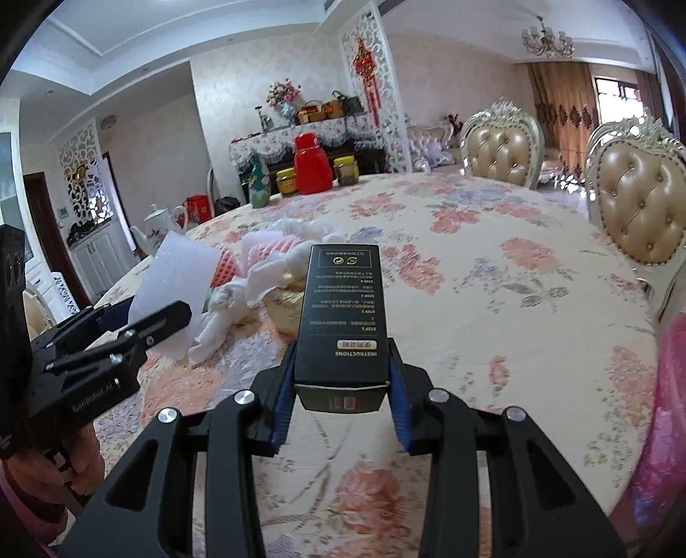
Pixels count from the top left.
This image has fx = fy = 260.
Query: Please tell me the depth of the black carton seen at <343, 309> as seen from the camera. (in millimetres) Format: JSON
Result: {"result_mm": 117}
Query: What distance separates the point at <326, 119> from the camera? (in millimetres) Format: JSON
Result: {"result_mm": 2419}
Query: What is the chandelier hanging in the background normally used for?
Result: It is normally used to light a room while also decorating it.
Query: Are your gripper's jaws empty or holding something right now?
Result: Holding a box
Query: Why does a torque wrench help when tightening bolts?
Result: It lets you tighten a bolt to a set torque, so it is neither too loose nor overtightened.
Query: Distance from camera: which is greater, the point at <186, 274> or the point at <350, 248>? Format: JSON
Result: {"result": "point at <186, 274>"}
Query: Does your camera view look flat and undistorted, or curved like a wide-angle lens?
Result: It looks curved, with the wide-angle distortion of a fisheye-style lens.
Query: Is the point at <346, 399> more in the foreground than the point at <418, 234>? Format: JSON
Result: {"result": true}
